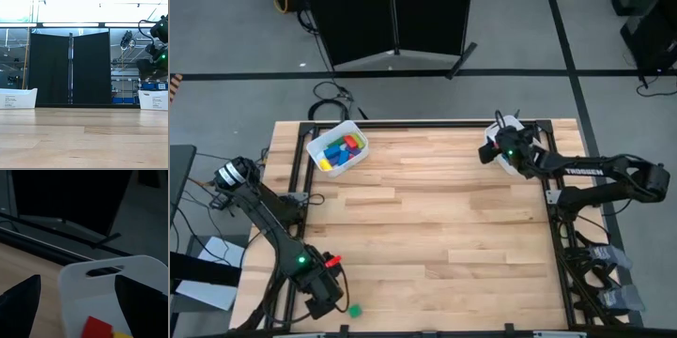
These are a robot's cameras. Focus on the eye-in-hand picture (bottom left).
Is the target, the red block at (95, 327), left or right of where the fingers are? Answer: right
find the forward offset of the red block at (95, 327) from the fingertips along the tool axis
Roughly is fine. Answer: ~4 centimetres
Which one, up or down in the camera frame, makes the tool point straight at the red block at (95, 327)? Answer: down
